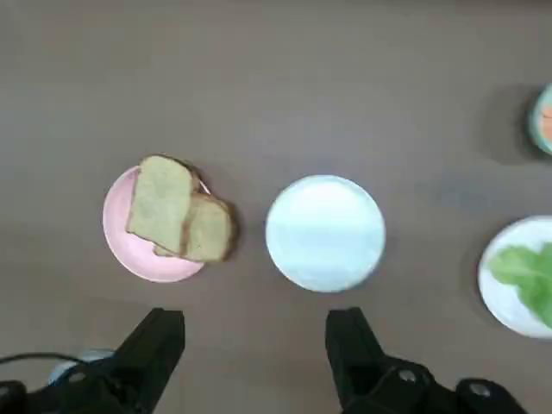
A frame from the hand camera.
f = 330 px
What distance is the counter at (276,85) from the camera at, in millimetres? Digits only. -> 536
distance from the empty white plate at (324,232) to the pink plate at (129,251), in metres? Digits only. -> 0.335
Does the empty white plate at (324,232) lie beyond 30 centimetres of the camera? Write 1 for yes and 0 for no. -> 1
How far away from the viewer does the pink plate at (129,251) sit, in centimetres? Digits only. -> 57.4
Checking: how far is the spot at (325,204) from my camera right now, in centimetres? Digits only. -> 53.4
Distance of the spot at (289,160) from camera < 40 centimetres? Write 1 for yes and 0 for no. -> 0
